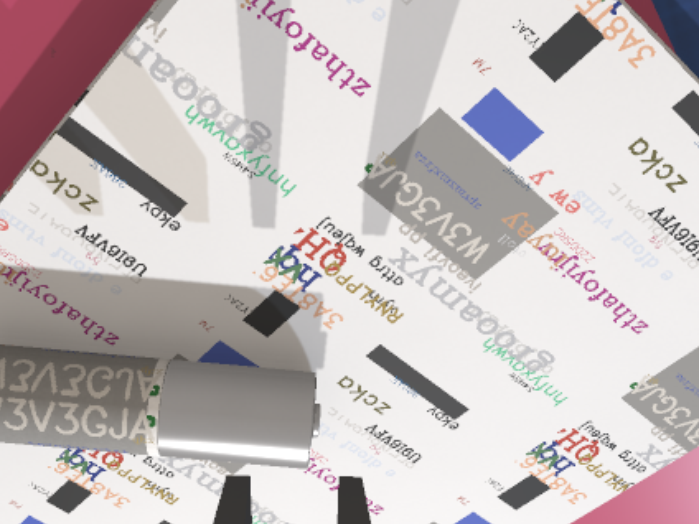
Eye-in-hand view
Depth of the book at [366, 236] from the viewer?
0.160 m
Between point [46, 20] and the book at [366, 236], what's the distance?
0.066 m
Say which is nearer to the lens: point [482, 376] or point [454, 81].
point [454, 81]
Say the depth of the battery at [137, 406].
0.162 m
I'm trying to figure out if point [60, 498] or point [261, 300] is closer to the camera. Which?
point [261, 300]
